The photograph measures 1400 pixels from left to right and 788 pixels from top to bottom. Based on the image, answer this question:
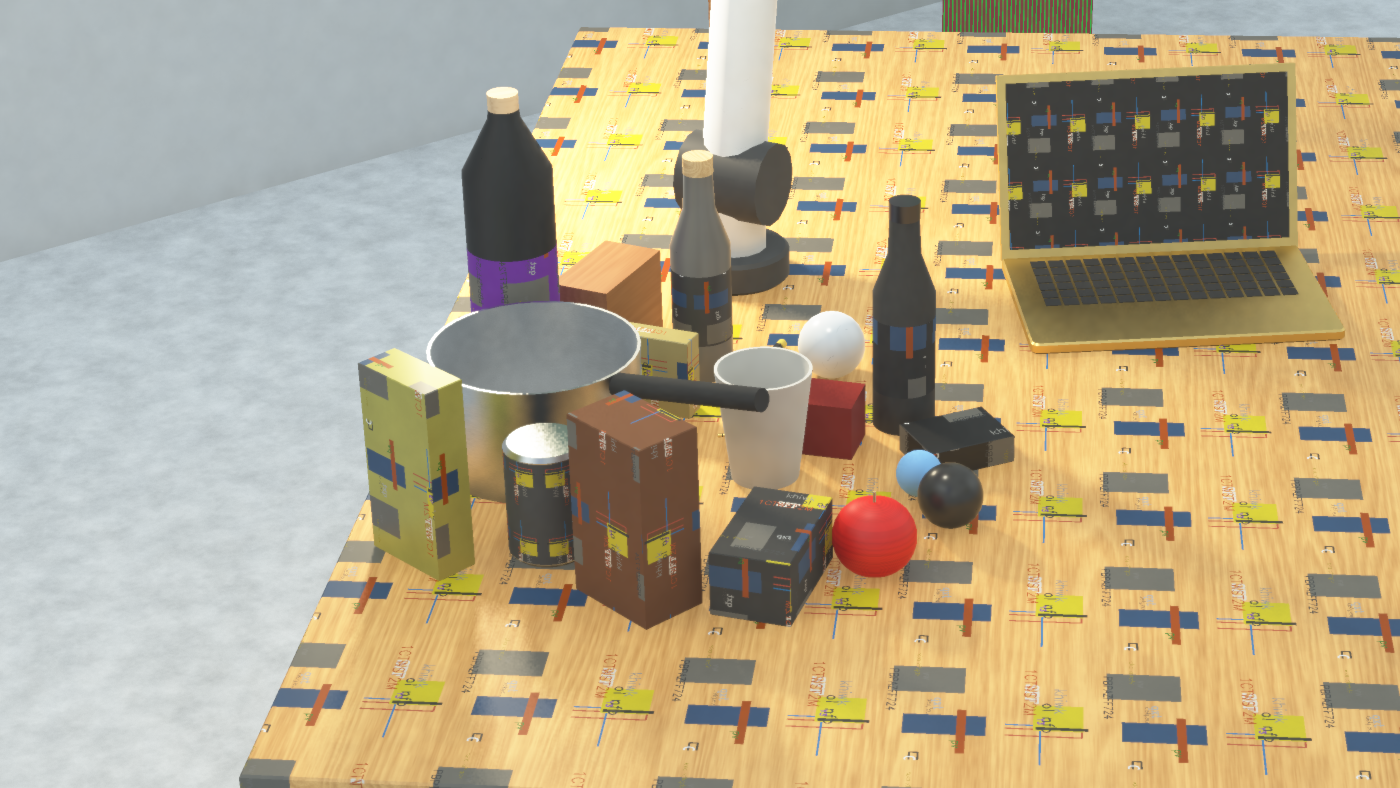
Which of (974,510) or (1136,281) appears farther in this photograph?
(1136,281)

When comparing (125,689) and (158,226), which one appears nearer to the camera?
(125,689)

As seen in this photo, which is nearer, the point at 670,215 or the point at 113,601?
the point at 670,215

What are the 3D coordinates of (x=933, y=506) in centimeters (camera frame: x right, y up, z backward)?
(20.7, -10.0, -253.3)

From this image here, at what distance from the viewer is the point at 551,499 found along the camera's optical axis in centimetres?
248.5

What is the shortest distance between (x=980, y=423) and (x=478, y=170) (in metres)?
0.532

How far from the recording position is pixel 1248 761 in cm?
222.2

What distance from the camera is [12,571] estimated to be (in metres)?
4.291

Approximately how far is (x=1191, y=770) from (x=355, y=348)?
2929 millimetres

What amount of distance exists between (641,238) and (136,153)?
8.138 ft

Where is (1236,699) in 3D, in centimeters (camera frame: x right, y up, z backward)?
(43.3, -24.7, -230.1)

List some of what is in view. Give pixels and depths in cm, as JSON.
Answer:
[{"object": "ball", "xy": [950, 495], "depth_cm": 252.6}]

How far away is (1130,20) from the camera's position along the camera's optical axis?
633.9 cm

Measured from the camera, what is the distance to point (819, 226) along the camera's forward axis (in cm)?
317.6

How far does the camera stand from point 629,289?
2859mm

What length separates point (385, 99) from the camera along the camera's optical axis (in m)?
5.698

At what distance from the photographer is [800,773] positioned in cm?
222.5

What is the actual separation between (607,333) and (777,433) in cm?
22.5
